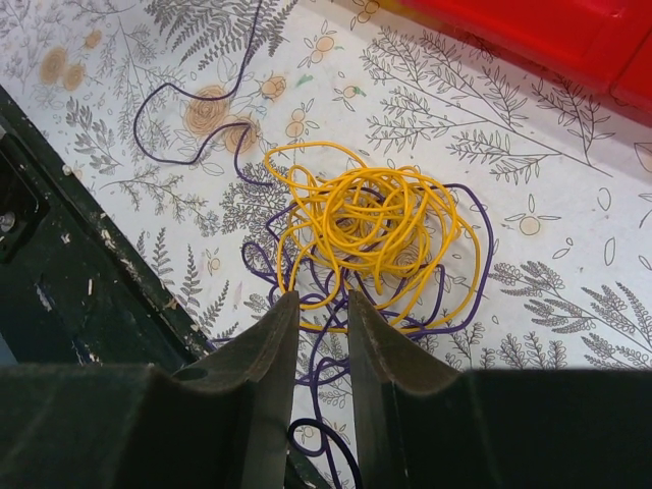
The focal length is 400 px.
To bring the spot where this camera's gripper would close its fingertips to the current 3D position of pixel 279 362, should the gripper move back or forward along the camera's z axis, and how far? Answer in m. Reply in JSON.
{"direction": "back", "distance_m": 0.056}

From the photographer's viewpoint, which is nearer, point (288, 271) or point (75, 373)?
point (75, 373)

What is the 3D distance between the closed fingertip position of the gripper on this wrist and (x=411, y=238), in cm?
8.1

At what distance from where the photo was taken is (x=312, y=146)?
251 millimetres

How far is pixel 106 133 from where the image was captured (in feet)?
1.096

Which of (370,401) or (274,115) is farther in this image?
(274,115)

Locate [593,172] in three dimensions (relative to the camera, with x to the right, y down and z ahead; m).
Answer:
(0.126, -0.036, 0.187)

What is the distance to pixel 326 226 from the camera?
7.56 inches

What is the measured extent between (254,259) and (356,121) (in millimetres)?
105

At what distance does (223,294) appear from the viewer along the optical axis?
10.14 inches

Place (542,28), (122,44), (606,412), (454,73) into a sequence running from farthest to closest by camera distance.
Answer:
(122,44), (454,73), (542,28), (606,412)

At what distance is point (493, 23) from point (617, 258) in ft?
0.398

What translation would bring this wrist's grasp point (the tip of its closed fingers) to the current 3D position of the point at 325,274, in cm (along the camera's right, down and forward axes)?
(0.1, -0.4, 8.3)

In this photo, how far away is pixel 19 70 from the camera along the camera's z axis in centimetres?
40.9

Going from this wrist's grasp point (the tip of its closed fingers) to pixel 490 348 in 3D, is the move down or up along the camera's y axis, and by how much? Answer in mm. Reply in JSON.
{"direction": "down", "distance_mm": 29}

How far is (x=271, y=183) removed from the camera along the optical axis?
0.258 meters

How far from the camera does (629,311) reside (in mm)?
172

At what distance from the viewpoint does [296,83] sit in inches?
10.43

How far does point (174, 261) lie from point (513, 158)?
0.222 m

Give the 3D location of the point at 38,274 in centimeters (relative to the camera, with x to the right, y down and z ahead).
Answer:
(-24.8, 2.2, 34.0)

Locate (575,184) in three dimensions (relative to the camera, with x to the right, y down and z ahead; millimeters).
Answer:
(119, -31, 189)

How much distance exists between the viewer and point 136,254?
0.304m

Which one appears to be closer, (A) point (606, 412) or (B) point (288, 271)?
(A) point (606, 412)

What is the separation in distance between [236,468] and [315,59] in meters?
0.256

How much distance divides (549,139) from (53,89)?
1.396 ft

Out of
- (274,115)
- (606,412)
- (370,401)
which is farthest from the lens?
(274,115)
